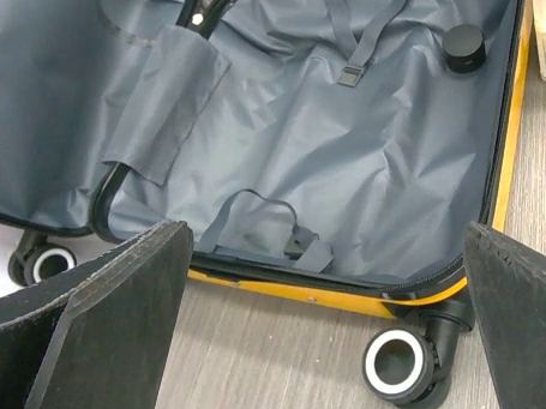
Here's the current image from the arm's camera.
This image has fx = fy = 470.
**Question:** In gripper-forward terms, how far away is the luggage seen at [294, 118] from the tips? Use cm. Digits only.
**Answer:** 34.3

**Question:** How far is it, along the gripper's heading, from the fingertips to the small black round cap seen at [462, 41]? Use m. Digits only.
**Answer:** 0.371

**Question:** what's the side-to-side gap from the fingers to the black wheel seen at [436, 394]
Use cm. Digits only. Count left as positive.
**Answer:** -7.8

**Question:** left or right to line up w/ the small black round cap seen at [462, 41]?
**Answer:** right

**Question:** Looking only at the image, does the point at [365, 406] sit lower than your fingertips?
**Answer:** yes

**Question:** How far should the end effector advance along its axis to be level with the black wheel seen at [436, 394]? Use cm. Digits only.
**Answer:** 1.7

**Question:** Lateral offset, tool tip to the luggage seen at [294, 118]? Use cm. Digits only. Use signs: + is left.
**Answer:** +4.6

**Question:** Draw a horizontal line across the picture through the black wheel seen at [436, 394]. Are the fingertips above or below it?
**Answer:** above

